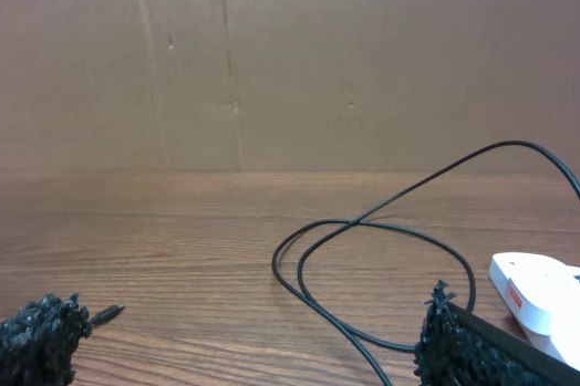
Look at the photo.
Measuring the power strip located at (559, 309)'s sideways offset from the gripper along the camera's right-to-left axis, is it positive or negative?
Negative.
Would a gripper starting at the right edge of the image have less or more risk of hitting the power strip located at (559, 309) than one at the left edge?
More.
